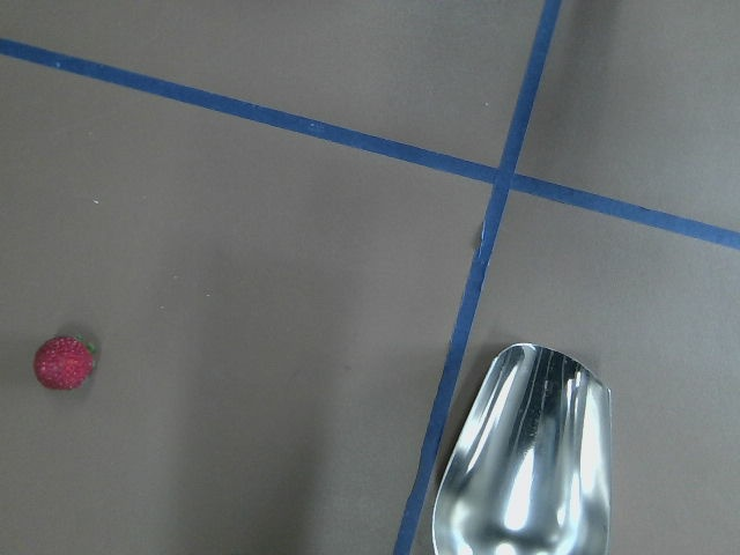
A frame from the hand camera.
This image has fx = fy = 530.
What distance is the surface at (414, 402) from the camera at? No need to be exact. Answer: 328mm
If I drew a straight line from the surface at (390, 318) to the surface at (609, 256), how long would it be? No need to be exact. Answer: 139mm
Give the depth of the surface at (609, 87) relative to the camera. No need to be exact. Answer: 326mm
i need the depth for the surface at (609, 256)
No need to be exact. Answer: 326mm
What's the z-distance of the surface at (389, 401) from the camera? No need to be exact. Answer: 328mm
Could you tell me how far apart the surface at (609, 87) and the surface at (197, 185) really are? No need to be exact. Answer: 260mm
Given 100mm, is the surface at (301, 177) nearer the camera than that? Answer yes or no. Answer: No
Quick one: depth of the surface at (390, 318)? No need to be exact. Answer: 328mm
